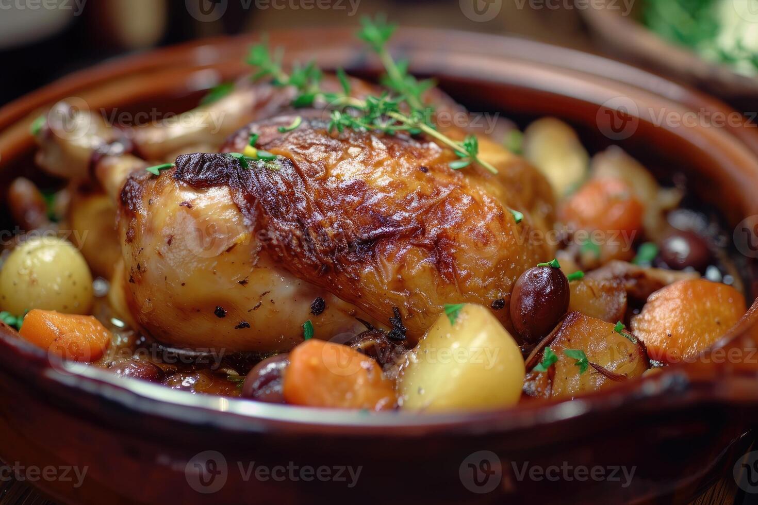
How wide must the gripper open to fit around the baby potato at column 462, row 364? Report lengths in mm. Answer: Approximately 34 millimeters
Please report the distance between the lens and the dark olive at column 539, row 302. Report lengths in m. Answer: Approximately 0.284 meters
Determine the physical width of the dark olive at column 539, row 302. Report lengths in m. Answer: Approximately 0.016 meters
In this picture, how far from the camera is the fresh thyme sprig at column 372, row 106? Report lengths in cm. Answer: Approximately 32.0 centimeters
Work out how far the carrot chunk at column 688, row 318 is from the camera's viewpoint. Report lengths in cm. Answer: Approximately 30.4 centimeters
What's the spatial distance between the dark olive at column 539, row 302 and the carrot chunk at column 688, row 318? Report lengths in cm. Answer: Approximately 5.3 centimeters
